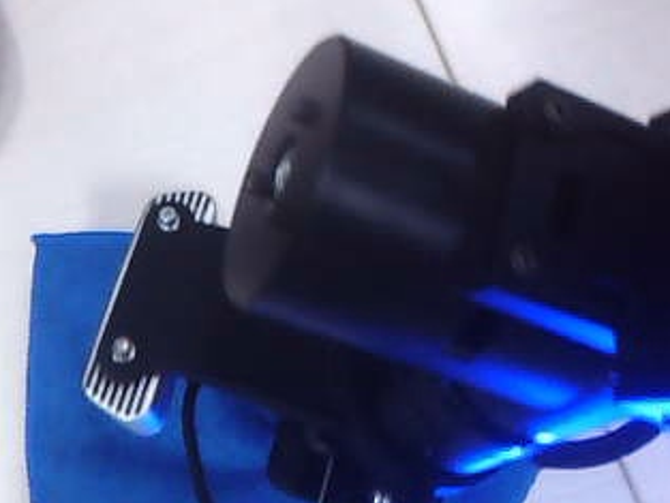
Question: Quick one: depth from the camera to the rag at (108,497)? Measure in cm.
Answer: 37.5 cm

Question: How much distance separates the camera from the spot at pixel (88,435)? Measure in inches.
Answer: 15.0 in

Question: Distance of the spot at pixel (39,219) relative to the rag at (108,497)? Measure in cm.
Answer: 12.7 cm

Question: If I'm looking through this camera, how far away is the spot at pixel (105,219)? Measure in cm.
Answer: 41.9 cm

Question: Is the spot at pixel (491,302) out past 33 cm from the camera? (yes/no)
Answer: no

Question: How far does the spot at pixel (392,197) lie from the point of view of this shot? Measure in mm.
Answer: 184 mm

